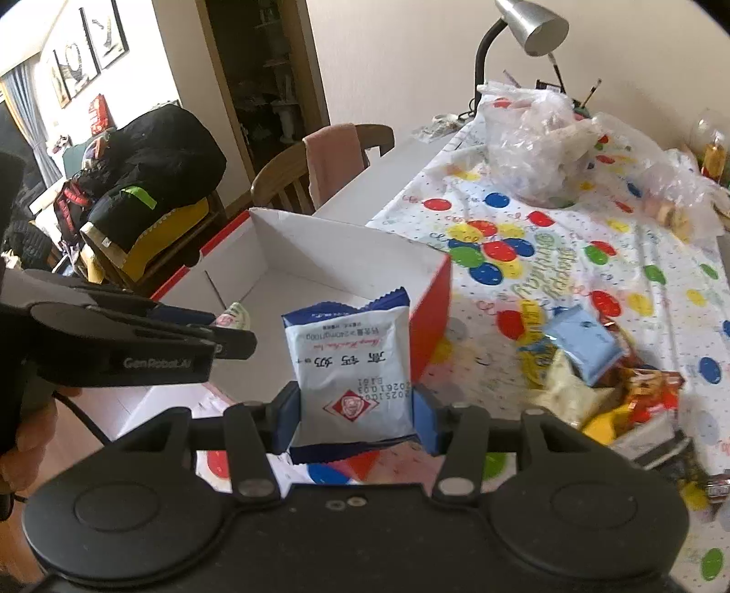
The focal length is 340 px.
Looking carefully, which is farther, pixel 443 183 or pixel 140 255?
pixel 140 255

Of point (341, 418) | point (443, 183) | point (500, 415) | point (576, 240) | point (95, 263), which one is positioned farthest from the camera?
point (95, 263)

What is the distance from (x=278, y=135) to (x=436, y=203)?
3.05 m

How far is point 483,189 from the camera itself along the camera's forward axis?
558 mm

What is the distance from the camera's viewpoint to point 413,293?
37.2 cm

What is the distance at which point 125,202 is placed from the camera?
128.7 centimetres

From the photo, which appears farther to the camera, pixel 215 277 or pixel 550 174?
pixel 550 174

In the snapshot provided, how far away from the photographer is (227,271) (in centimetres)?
42.1

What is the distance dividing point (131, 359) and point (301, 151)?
77.7 centimetres

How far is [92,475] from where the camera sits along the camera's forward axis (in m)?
0.05

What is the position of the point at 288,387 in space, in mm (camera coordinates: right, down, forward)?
(-28, 31, 134)

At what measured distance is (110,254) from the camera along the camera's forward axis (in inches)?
51.91

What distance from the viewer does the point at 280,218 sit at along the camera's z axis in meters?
0.40

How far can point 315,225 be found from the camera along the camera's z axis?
0.38 metres

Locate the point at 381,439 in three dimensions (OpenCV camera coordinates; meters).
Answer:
(0.010, 0.052, 0.130)

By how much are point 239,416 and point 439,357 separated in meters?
0.29

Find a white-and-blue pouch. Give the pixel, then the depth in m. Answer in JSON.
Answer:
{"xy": [351, 361], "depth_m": 0.138}

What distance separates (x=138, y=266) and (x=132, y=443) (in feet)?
6.02
